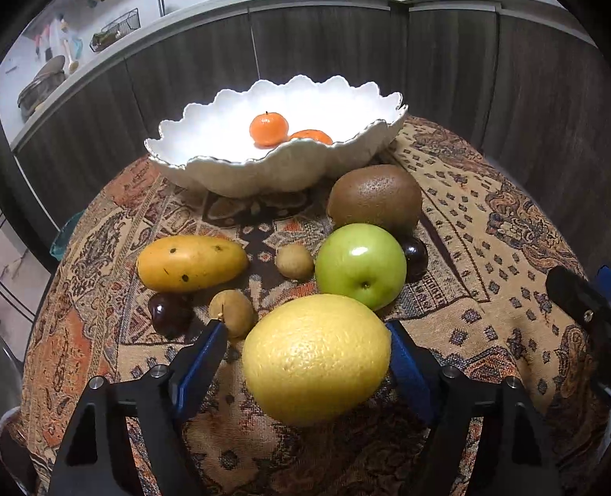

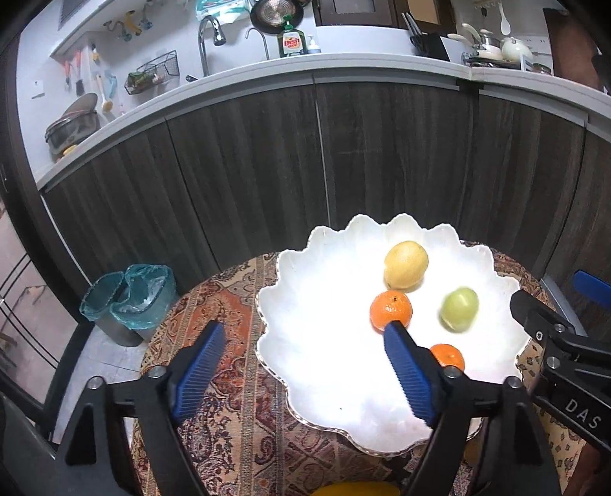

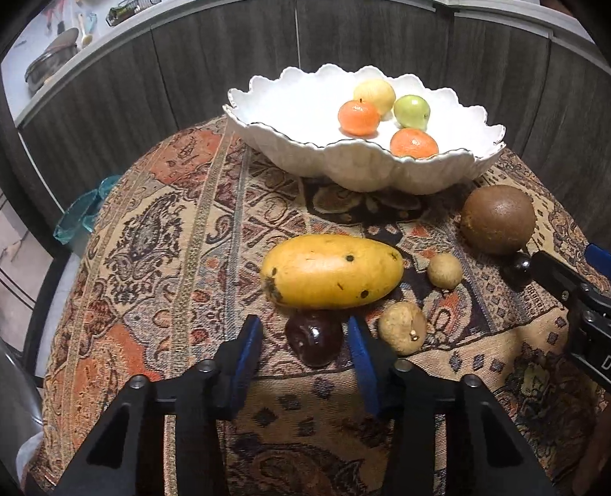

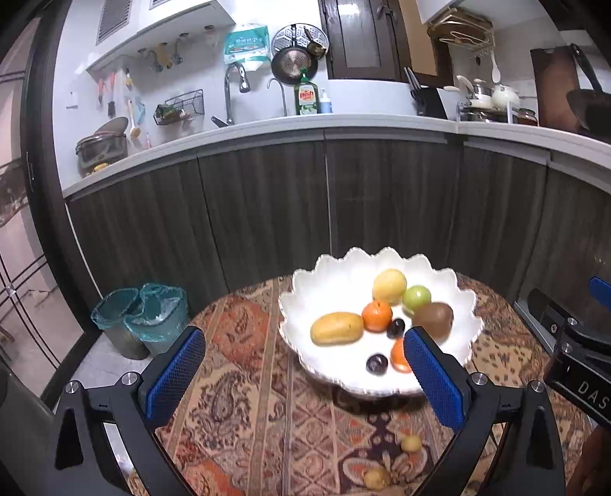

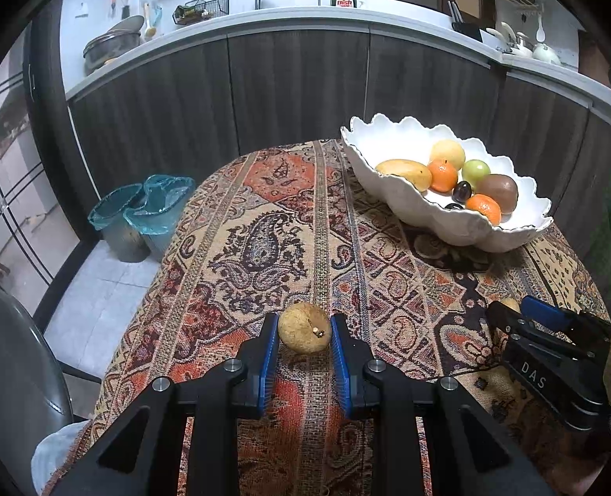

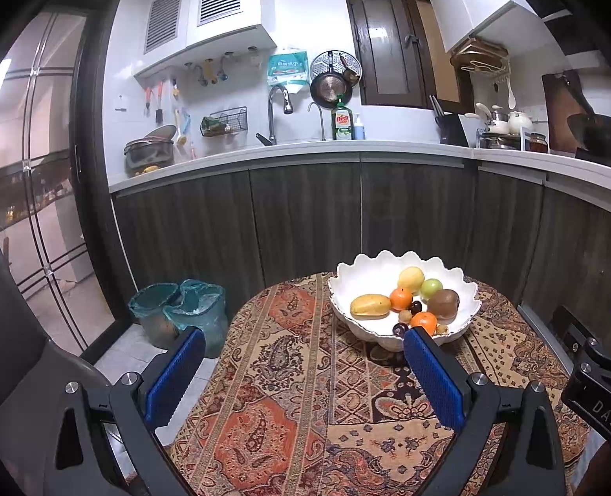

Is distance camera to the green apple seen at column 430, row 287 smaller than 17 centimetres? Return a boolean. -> False
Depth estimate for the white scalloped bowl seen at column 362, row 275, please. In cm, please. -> 50.3 centimetres from the camera.
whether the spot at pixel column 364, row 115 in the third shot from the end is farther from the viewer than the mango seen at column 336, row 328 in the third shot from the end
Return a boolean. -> True
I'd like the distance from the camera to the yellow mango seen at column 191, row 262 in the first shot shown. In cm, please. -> That's 12.3 centimetres.
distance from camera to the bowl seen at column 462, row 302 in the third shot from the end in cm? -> Roughly 29.7 centimetres from the viewpoint.
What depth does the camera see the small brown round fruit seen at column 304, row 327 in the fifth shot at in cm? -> That's 10.6 centimetres.
